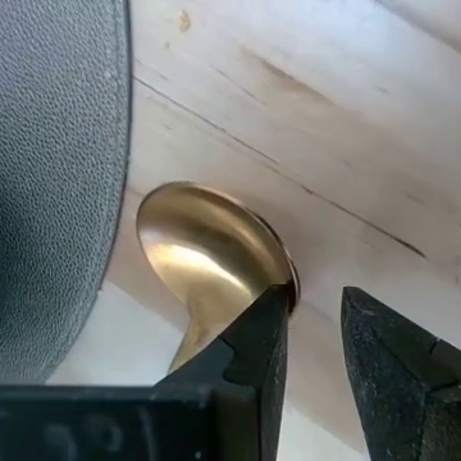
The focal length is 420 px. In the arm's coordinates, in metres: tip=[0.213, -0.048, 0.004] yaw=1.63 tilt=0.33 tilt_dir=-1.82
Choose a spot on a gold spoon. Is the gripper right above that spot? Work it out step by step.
Gold spoon: pixel (209, 261)
Going straight down, the gripper lands at: (328, 283)
Error right in the image ≈ -0.035 m
Error up in the image ≈ 0.005 m
Image right, in the arm's axes = (cos(yaw), sin(yaw)) = (cos(1.63), sin(1.63)) = (-0.059, 0.998)
Image up, in the arm's axes = (-sin(yaw), cos(yaw)) = (-0.998, -0.059)
Move = error right × image right + error up × image up = -0.035 × (-0.059, 0.998) + 0.005 × (-0.998, -0.059) = (-0.003, -0.035) m
Goal = tip + move = (0.213, -0.048) + (-0.003, -0.035) = (0.210, -0.083) m
Distance to move = √((-0.003)² + (-0.035)²) = 0.035 m
Lined up (within 0.02 m)? 0.035 ≥ 0.02, so no
